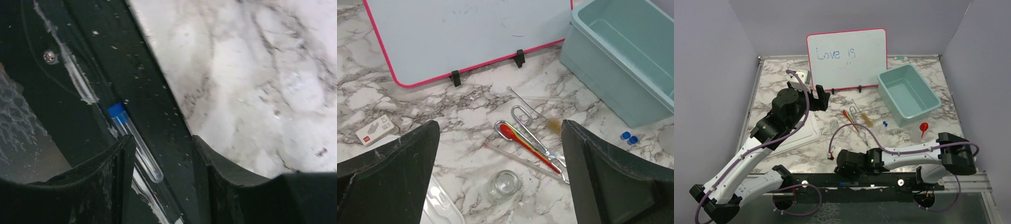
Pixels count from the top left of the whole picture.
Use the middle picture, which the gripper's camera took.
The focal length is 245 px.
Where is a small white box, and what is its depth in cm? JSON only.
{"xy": [375, 128], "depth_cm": 42.0}
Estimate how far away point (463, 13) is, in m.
0.47
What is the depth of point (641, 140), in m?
0.54
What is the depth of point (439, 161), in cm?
43.2
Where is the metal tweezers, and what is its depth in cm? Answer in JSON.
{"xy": [523, 120], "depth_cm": 50.4}
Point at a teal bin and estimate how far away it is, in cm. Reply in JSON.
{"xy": [644, 63], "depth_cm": 61.6}
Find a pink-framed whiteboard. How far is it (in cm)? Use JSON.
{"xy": [469, 13], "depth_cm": 47.2}
